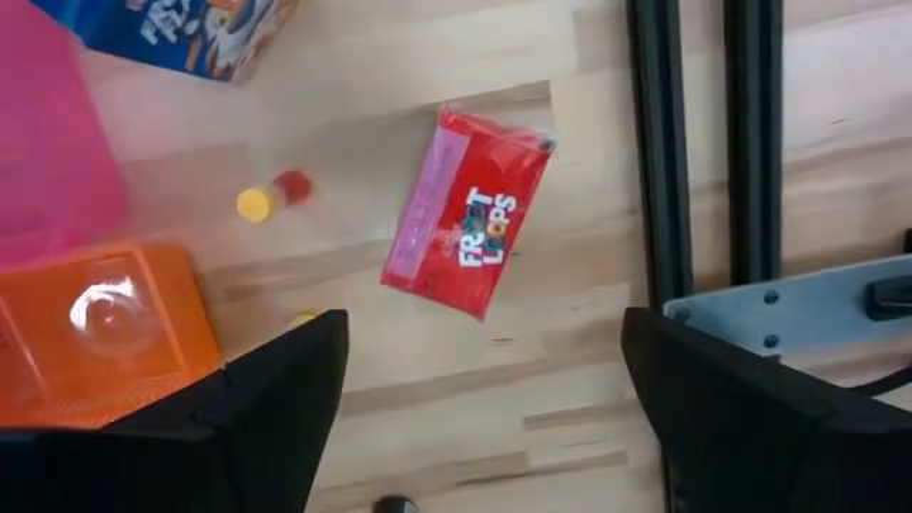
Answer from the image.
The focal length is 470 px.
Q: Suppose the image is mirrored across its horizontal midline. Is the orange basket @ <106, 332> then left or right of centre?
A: left
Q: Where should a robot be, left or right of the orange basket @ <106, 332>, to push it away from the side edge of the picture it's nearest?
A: left
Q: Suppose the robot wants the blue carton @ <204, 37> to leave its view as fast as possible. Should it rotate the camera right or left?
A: right
